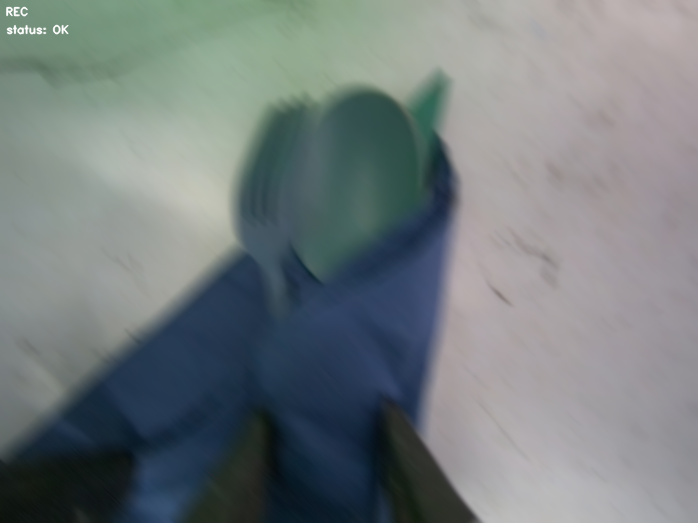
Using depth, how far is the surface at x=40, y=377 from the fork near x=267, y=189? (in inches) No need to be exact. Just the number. 4
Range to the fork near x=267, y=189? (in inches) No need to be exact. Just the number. 3
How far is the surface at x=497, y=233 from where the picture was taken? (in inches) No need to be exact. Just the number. 4
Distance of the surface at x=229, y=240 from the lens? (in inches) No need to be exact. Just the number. 4
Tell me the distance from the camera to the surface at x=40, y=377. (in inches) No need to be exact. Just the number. 4
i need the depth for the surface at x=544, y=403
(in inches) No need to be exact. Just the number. 4
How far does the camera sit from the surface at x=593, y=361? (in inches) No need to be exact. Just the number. 4
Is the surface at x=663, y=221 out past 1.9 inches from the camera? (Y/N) Y
